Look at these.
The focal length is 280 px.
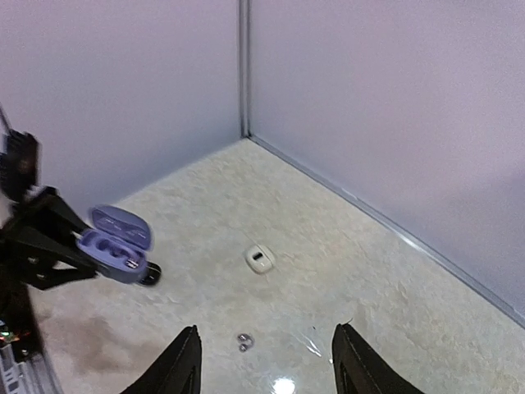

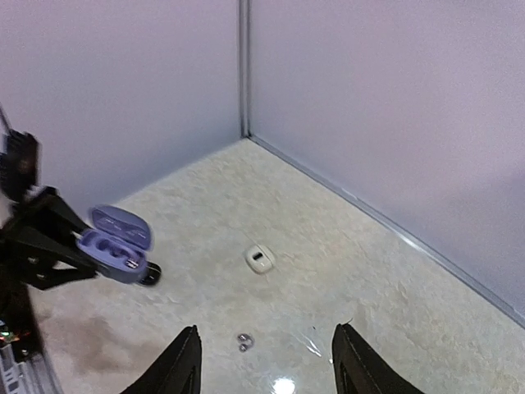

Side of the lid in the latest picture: left.
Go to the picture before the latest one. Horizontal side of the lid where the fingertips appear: right
